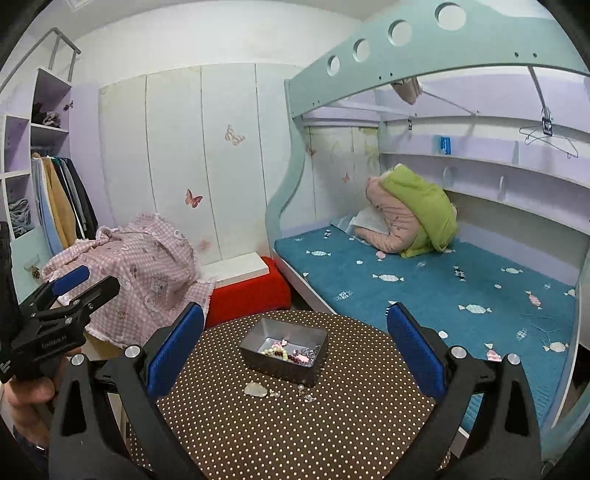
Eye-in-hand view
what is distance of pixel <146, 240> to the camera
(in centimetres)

99 centimetres

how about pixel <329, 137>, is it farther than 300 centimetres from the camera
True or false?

False

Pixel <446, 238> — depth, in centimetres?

122 centimetres

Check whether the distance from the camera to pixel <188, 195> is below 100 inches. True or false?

True

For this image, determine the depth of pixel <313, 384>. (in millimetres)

348 millimetres

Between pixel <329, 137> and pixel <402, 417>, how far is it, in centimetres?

183 centimetres

